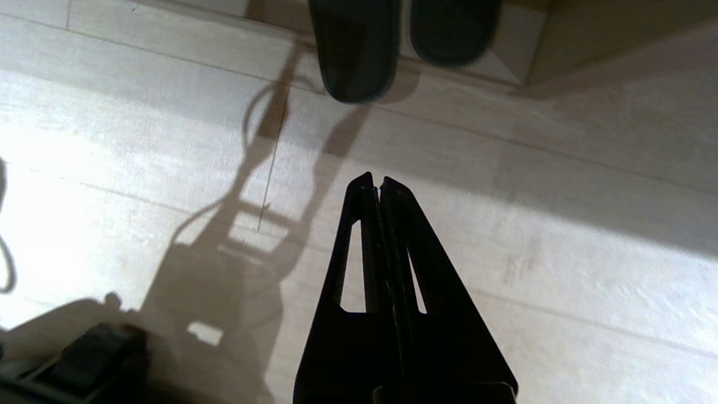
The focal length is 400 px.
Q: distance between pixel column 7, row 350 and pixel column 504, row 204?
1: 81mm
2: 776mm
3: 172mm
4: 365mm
2
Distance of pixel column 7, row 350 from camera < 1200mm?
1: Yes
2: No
1
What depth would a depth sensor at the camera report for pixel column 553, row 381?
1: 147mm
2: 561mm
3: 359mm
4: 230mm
2
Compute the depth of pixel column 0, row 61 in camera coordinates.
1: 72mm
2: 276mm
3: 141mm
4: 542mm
4
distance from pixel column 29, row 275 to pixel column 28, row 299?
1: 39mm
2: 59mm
1
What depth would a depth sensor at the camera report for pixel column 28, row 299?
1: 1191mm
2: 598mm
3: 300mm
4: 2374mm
2
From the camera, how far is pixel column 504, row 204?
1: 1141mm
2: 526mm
2
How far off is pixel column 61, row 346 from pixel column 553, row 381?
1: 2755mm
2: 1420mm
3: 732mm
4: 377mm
3
